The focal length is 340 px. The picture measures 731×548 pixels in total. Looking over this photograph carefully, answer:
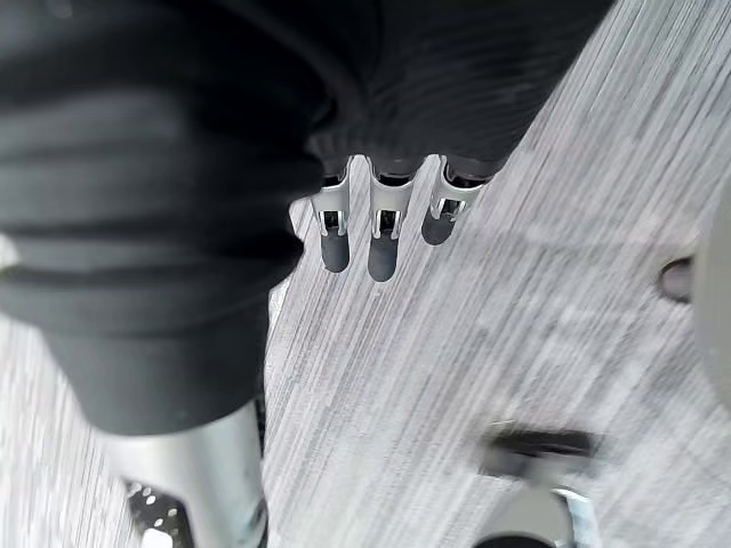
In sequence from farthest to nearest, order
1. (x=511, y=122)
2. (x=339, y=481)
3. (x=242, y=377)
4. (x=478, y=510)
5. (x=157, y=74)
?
(x=339, y=481) → (x=478, y=510) → (x=511, y=122) → (x=242, y=377) → (x=157, y=74)

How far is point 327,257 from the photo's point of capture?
0.584ft

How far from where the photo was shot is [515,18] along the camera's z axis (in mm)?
58

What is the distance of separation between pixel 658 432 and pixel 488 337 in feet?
0.842

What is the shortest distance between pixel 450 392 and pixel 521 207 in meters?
0.328

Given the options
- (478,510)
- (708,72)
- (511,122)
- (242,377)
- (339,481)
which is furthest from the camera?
(339,481)

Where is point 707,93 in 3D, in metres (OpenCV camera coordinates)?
(0.427, -0.237, 0.405)

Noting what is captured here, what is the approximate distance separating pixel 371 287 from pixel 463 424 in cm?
29.2

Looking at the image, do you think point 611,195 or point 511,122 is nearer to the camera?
point 511,122

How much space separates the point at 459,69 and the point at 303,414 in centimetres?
81.0

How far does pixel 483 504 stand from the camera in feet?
1.975

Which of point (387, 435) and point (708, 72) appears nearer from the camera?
point (708, 72)

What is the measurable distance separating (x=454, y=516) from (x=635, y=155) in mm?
649

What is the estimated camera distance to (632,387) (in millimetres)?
487

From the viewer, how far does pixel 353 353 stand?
69.7 cm

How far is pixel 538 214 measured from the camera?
0.513 metres

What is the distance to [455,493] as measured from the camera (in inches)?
24.62

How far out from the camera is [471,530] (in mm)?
619

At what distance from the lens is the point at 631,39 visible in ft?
1.430

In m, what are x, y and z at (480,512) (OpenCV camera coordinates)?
(0.219, 0.395, 0.606)

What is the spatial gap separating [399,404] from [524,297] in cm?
30.2

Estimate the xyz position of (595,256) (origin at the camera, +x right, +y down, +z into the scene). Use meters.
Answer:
(0.338, -0.045, 0.486)

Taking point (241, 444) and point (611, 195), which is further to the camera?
point (611, 195)
